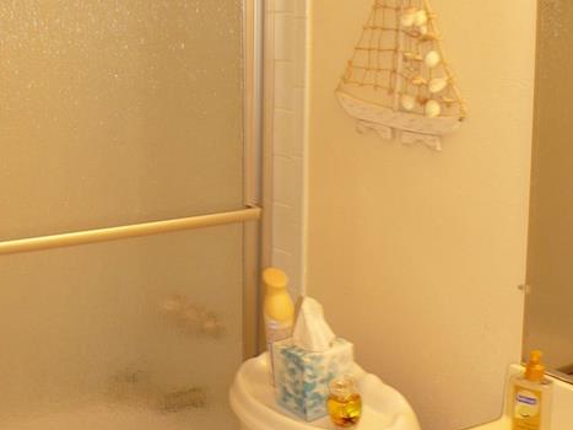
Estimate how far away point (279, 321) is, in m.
2.00
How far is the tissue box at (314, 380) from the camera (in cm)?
194.9
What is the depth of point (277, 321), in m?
2.00
